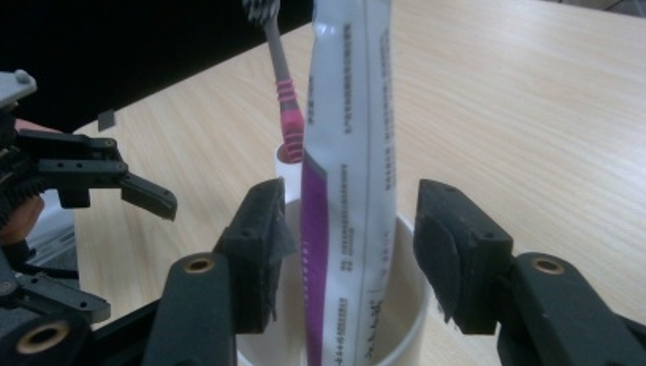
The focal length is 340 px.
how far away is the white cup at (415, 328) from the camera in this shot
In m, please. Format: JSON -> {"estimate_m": 0.087}
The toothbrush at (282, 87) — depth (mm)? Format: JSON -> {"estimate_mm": 148}
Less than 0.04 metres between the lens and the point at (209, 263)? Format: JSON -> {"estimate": false}
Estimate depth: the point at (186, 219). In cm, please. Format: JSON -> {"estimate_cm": 28.3}
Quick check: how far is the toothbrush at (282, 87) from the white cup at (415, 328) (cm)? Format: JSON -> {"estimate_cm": 10.7}
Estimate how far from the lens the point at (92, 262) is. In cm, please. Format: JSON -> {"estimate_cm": 27.1}
